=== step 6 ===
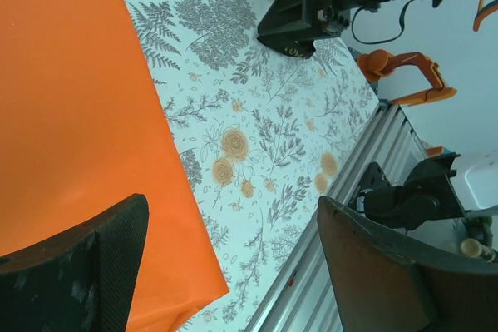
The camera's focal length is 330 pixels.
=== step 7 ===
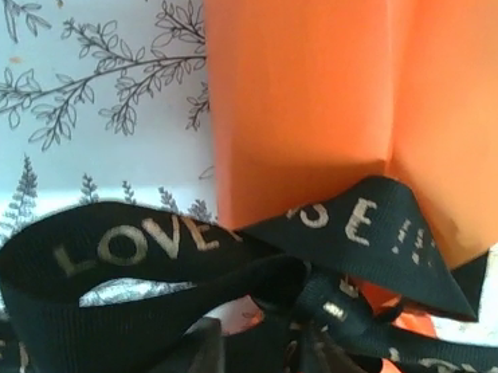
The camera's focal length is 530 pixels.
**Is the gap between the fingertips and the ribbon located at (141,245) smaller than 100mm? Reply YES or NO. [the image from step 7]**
YES

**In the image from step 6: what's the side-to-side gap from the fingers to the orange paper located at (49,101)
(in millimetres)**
left 137mm

